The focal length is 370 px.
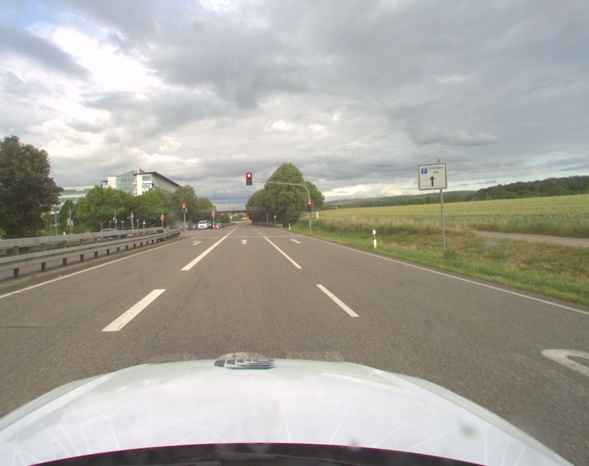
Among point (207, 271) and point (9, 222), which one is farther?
point (9, 222)

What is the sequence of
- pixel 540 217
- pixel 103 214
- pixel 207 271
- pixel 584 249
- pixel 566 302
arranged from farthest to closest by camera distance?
pixel 103 214, pixel 540 217, pixel 584 249, pixel 207 271, pixel 566 302

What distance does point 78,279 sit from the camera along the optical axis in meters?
9.37

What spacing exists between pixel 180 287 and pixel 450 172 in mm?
11371

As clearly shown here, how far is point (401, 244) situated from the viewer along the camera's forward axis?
69.5 ft

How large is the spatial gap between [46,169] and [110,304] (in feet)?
93.2

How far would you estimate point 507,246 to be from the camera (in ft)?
51.0

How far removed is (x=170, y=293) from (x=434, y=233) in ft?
57.7

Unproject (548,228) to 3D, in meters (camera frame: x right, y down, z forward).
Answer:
(11.78, -0.24, 19.55)

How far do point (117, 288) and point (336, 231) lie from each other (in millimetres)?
33020

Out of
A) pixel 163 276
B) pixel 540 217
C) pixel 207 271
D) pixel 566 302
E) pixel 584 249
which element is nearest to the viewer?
pixel 566 302

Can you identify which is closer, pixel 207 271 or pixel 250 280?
pixel 250 280

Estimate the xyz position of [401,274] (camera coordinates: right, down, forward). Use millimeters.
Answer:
(2773, 1082, 10549)

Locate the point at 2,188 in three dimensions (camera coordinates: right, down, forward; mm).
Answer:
(-21559, -3159, 24154)

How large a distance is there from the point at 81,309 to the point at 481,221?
24.3m

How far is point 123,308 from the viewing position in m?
6.23

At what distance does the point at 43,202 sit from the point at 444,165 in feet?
98.7

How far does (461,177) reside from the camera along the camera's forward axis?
14.6m

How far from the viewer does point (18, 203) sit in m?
26.1

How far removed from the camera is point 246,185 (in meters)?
38.5

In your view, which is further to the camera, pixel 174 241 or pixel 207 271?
pixel 174 241

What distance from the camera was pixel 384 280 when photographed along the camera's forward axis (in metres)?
9.51

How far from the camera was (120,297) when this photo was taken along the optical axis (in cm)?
719
